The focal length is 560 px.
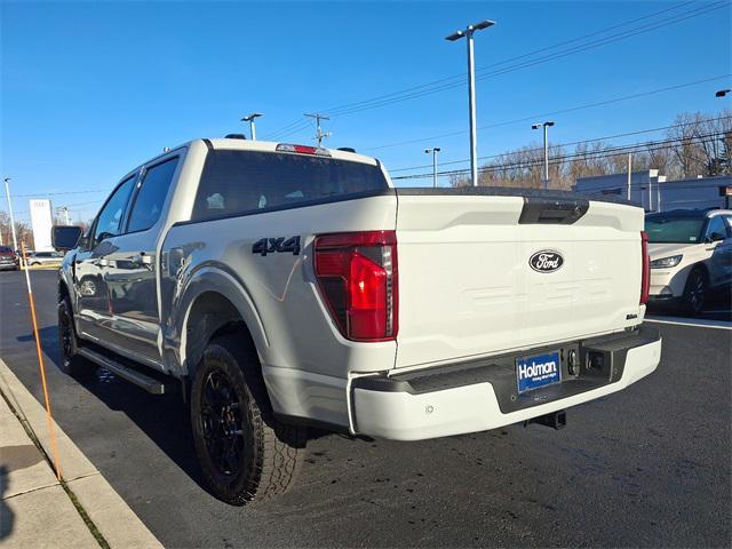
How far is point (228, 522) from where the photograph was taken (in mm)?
2953

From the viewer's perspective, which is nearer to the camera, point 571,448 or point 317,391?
point 317,391

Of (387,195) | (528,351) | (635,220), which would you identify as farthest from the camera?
(635,220)

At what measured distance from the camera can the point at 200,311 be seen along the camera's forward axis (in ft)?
11.1

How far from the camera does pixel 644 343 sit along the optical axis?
3230mm

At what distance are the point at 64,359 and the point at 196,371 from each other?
13.1 feet

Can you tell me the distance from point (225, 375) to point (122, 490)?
110 cm

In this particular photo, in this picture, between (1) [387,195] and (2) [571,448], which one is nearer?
(1) [387,195]

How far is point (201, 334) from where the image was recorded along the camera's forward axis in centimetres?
340

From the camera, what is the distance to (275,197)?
13.7 feet

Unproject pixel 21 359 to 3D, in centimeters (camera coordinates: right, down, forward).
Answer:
(-464, 115, 757)

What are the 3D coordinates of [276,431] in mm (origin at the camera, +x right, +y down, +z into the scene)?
(-455, 797, 2854)

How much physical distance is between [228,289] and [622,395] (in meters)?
3.67

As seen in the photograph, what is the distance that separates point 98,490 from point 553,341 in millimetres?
2762

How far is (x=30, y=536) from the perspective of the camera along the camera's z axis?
9.28 feet

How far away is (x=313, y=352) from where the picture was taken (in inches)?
96.5

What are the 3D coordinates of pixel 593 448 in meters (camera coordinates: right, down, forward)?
(1.51, 1.16, 3.76)

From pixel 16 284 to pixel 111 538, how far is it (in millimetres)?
24460

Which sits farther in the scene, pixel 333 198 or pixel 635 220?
pixel 635 220

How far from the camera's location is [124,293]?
4371 millimetres

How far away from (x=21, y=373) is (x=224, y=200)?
177 inches

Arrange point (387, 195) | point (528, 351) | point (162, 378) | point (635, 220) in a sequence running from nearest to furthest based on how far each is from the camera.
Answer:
1. point (387, 195)
2. point (528, 351)
3. point (635, 220)
4. point (162, 378)

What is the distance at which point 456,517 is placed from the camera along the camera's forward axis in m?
2.92
